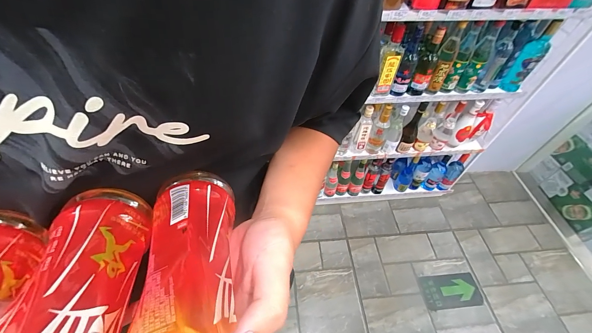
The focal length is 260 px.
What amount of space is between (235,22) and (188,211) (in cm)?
14.0

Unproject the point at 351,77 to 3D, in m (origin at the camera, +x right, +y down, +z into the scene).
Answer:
(0.052, -0.082, 0.241)

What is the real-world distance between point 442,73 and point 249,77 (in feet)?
3.228

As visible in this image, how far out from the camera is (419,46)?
0.940 meters

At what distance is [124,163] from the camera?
0.195 meters

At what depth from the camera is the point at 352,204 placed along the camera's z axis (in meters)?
1.505

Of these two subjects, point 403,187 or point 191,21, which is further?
point 403,187

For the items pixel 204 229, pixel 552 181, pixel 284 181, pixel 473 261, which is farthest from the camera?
pixel 552 181

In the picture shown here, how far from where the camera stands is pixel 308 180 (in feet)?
0.921

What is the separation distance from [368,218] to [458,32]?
0.962 metres

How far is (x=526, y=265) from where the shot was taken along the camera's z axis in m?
1.367

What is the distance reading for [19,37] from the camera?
0.441 ft

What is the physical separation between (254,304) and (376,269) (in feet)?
4.237

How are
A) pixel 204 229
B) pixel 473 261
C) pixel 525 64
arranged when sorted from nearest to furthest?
pixel 204 229 < pixel 525 64 < pixel 473 261

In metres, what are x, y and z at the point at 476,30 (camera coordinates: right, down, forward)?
(0.613, -0.464, 0.882)

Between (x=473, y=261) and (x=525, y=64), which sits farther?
(x=473, y=261)

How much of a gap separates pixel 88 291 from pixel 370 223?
1.423m

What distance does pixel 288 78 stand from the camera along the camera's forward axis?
0.211 meters

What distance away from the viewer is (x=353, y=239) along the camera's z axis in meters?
1.396

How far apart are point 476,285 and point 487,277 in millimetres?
97

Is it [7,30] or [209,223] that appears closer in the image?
[7,30]

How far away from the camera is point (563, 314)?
1.204 metres

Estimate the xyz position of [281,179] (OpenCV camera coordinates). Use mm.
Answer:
(-16, 14, 281)
